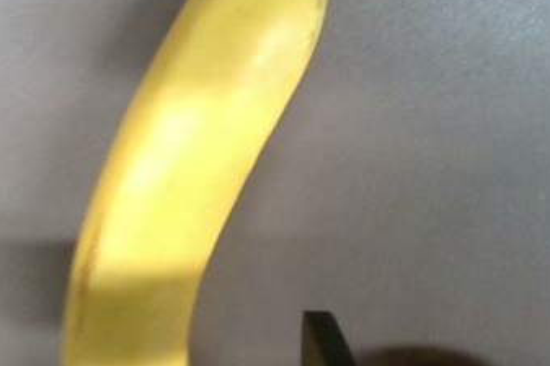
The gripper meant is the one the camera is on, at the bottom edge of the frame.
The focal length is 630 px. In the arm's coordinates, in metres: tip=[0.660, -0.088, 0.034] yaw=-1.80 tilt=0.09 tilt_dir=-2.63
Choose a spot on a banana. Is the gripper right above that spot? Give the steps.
Banana: at (180, 190)
Spot straight below the gripper: (145, 353)
Offset right in the picture ~ 0.009 m
Offset up in the picture ~ 0.043 m
Picture right, in the arm's axes = (cos(yaw), sin(yaw)) = (cos(-1.80), sin(-1.80)) = (-0.227, -0.974)
Picture up, in the arm's axes = (-sin(yaw), cos(yaw)) = (0.974, -0.227)
Move = offset right * picture right + offset up * picture up = 0.009 * (-0.227, -0.974) + 0.043 * (0.974, -0.227) = (0.040, -0.019) m
Goal = tip + move = (0.660, -0.088) + (0.040, -0.019) = (0.700, -0.107) m
Length of the move = sqrt(0.040**2 + (-0.019)**2) = 0.044 m
Lined up (within 0.02 m)? 0.044 >= 0.02, so no
